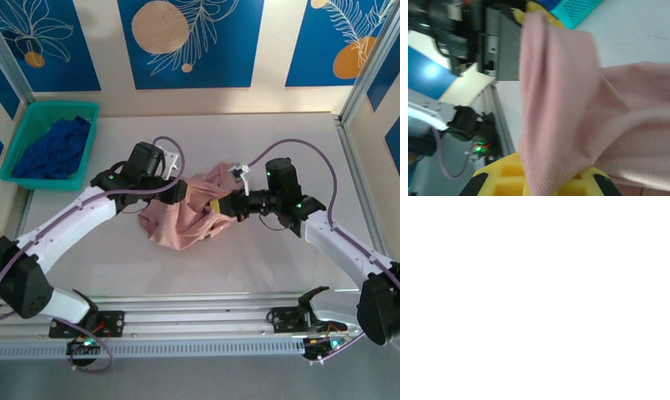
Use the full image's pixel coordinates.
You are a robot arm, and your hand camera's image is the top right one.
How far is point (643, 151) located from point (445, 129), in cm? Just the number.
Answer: 43.4
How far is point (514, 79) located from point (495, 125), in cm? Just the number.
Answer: 42.9
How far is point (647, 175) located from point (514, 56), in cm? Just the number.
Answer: 20.4
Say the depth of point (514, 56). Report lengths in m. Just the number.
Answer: 0.129
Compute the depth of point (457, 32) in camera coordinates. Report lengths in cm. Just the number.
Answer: 12.3
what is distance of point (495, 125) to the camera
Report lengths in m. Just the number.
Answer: 0.540
